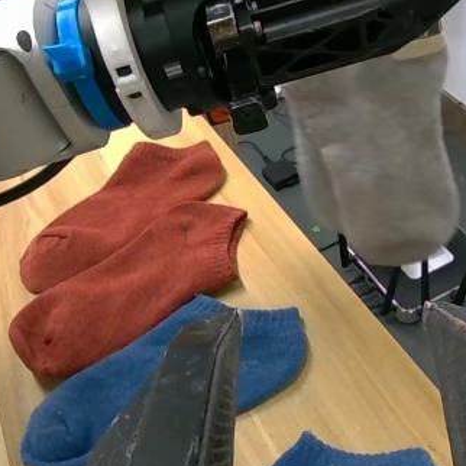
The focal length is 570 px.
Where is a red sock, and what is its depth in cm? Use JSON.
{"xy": [158, 177], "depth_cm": 46.3}
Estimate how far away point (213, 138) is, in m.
0.507
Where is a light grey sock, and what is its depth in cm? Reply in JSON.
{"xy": [340, 109], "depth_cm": 24.7}
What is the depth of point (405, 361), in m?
0.325
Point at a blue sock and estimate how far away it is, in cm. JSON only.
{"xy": [77, 413], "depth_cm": 31.8}
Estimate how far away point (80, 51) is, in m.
0.192
